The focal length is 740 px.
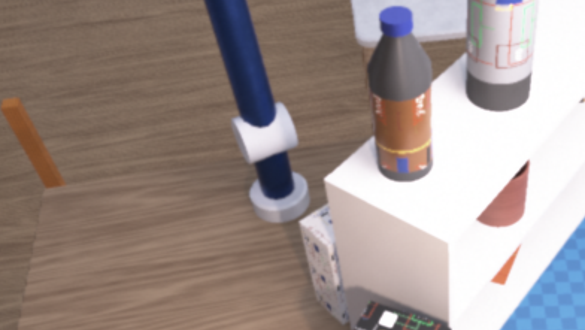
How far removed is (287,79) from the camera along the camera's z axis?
109.86 inches

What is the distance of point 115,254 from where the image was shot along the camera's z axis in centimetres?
116.7

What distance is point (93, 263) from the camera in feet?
3.809

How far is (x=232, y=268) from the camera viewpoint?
3.641ft

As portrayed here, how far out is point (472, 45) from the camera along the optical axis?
79.3 cm

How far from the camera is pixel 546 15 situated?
3.129 ft

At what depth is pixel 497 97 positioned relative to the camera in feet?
2.666

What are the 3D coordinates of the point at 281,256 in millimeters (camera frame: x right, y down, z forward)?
(-16, 135, 1111)

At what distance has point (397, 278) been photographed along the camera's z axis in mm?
807

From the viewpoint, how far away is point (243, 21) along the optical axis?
986 mm
